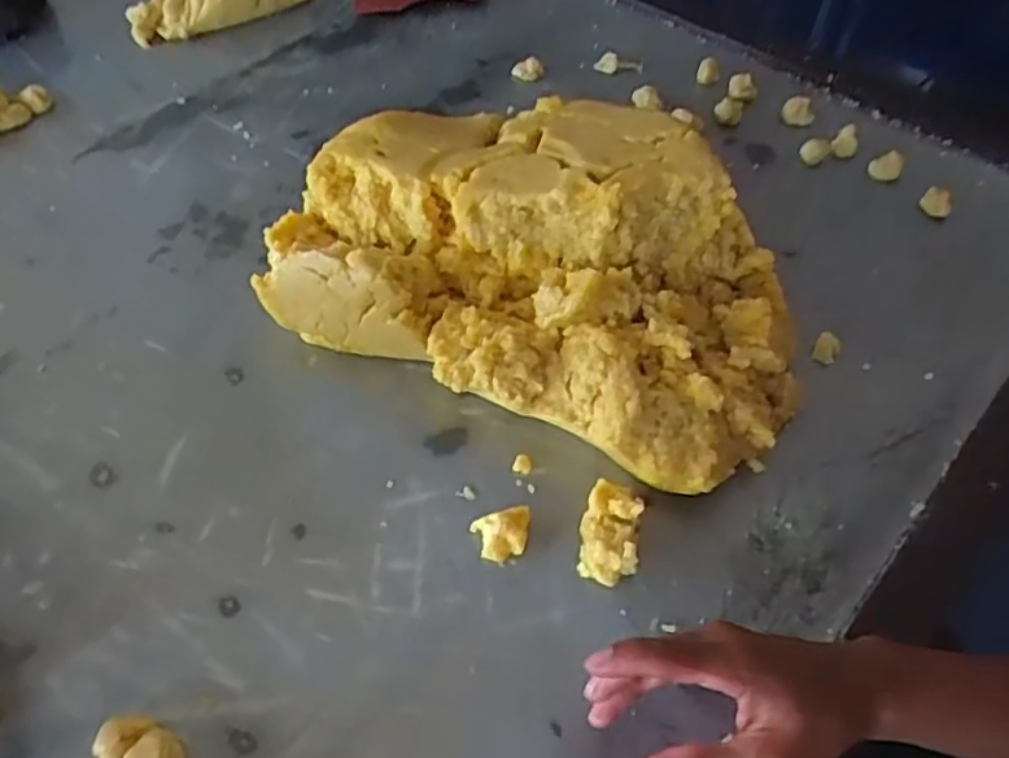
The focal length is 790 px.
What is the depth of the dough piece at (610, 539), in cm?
44.5
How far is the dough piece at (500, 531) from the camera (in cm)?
45.0
